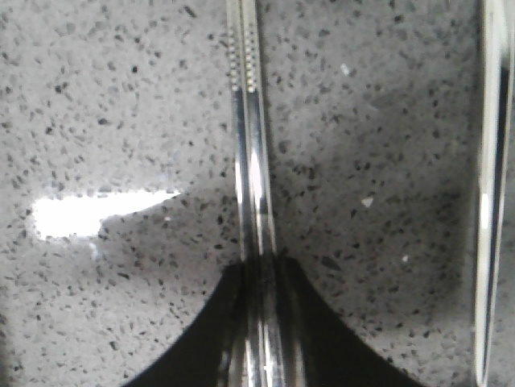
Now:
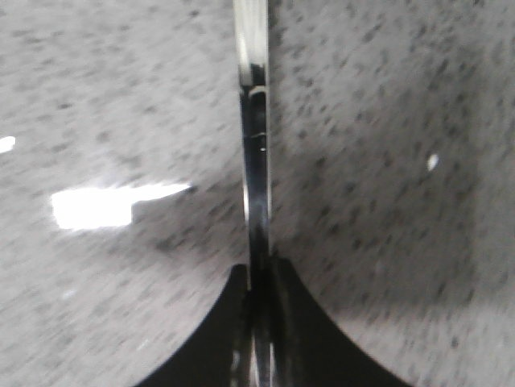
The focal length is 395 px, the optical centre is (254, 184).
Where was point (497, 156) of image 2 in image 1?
out of view
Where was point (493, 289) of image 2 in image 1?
out of view
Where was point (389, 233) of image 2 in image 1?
out of view
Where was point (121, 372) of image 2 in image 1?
out of view
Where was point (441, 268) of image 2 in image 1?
out of view
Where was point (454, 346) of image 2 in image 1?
out of view
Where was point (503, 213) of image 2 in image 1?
out of view
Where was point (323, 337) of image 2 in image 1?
on the gripper
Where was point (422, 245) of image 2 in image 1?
out of view
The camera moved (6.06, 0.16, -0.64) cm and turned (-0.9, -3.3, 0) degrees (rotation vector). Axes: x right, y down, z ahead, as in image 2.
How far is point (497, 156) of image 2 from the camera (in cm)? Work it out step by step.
Same point in image 1: out of view, so can't triangulate
Estimated depth ≈ 11.6 cm
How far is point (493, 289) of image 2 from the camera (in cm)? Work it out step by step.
Same point in image 1: out of view, so can't triangulate
Estimated depth ≈ 12.6 cm
